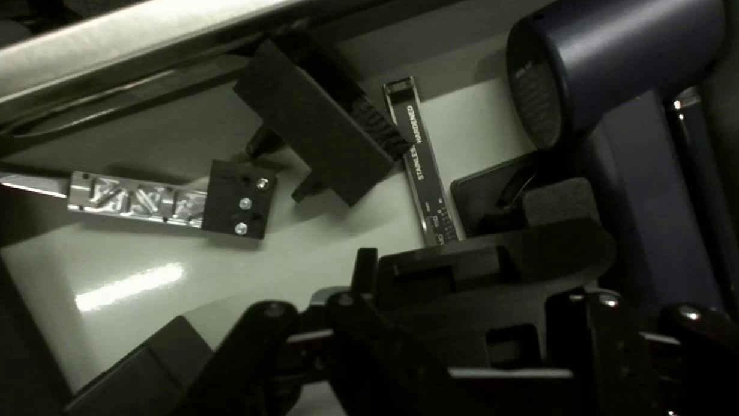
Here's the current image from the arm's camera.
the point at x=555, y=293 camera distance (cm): 12.8
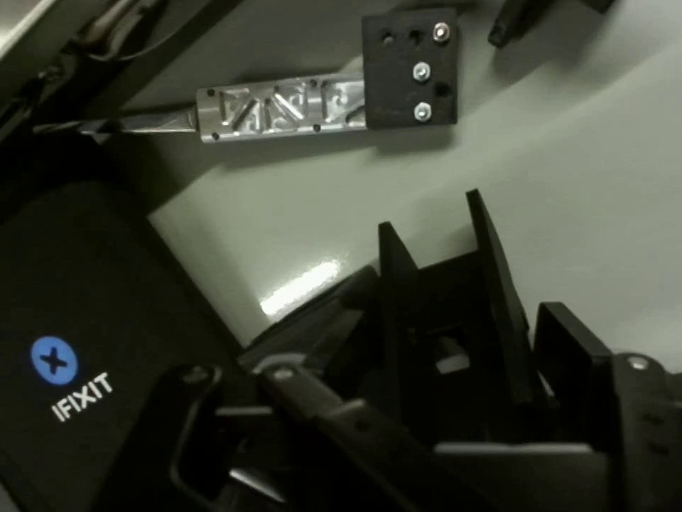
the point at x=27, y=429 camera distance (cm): 22.8
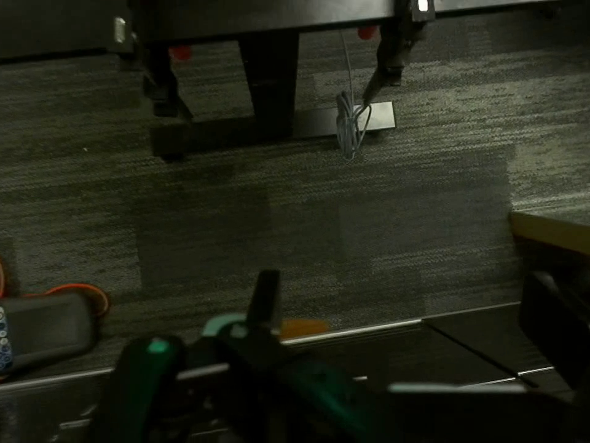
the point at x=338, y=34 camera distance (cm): 121.9
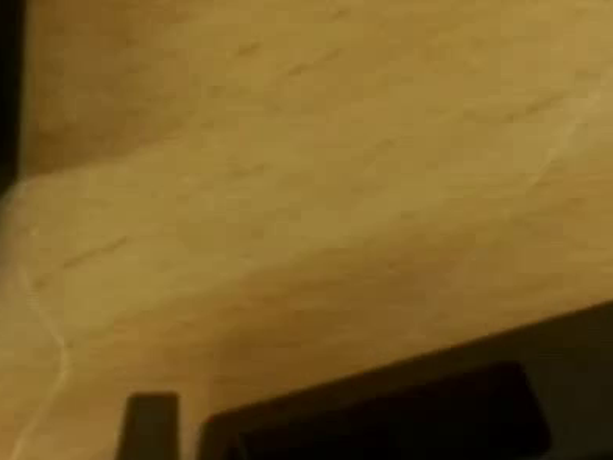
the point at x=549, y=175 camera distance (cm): 16.3
